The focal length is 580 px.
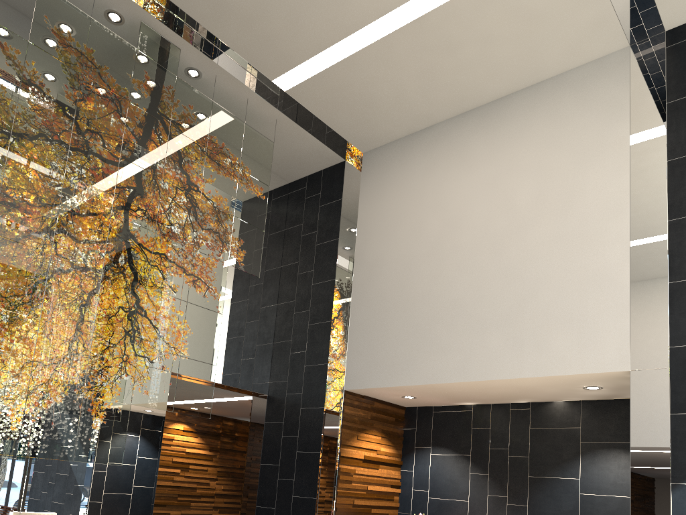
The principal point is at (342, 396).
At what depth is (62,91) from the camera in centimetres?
499

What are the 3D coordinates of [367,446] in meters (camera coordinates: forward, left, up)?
(7.28, -0.31, -0.64)

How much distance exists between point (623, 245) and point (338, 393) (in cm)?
345

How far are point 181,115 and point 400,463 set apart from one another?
4.86 meters

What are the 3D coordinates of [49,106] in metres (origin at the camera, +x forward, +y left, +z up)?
(4.91, 2.49, 2.46)

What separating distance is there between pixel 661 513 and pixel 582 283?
2.13m

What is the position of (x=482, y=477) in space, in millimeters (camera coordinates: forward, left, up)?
(7042, -1703, -991)

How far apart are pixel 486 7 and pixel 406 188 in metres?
2.09

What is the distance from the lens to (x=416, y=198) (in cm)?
681

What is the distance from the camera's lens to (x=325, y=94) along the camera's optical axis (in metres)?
6.46

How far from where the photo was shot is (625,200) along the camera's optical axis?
5223 millimetres

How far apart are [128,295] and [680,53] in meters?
5.43

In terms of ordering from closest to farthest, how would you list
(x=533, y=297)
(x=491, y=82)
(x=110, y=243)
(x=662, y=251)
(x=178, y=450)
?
(x=662, y=251) → (x=110, y=243) → (x=533, y=297) → (x=491, y=82) → (x=178, y=450)

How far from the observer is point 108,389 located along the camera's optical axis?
5.19 metres

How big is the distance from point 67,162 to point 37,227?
0.68 meters

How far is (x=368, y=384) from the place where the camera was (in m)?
6.78

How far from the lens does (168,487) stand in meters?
9.98

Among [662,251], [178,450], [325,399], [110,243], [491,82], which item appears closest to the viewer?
[662,251]

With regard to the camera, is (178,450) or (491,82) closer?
(491,82)

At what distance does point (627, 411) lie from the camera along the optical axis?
20.0 ft

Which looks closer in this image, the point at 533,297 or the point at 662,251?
the point at 662,251

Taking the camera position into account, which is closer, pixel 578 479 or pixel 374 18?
pixel 374 18

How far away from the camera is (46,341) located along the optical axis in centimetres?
480
